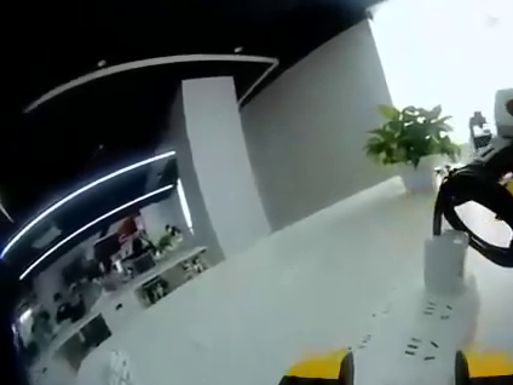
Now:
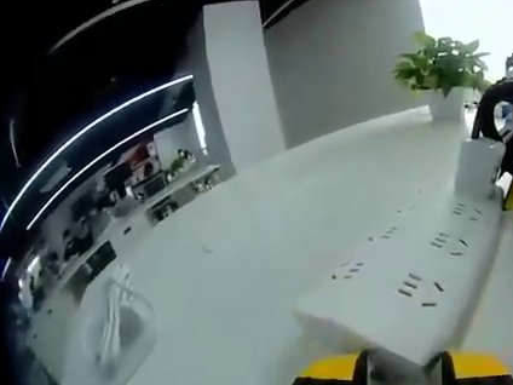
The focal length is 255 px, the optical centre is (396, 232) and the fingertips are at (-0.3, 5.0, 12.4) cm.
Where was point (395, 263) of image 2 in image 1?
[371, 375]
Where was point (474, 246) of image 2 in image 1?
[447, 345]
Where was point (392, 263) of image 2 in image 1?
[369, 375]
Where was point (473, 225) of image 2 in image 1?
[445, 324]
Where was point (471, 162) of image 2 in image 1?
[436, 260]
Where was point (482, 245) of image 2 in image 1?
[456, 340]
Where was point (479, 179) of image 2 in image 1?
[447, 275]
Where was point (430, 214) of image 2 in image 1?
[402, 318]
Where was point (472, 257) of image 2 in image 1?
[446, 357]
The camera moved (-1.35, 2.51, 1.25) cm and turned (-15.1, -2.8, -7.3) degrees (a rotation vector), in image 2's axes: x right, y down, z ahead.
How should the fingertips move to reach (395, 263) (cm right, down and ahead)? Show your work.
Match in image 1: (371, 375)
Lens distortion: too large to triangulate
Depth: about 15.0 cm
Right of the camera = (x - centre x) * depth / focal length = (395 - 396) * 15.0 / 255 = -0.1 cm
Down from the camera = (y - centre y) * depth / focal length = (263 - 232) * 15.0 / 255 = 1.8 cm
From the fingertips = (right, down, depth) - fingertips = (-0.1, 1.8, 15.0) - (-0.3, 5.0, 12.4) = (0.2, -3.2, 2.6) cm
Between the fingers? no
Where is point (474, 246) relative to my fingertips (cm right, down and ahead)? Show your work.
Match in image 1: (447, 345)
Lens distortion: too large to triangulate
Depth: about 17.2 cm
Right of the camera: about 5.5 cm
Down from the camera: about 1.0 cm
From the fingertips = (right, down, depth) - fingertips = (5.5, 1.0, 17.2) - (-0.3, 5.0, 12.4) = (5.8, -4.0, 4.8) cm
Between the fingers? no
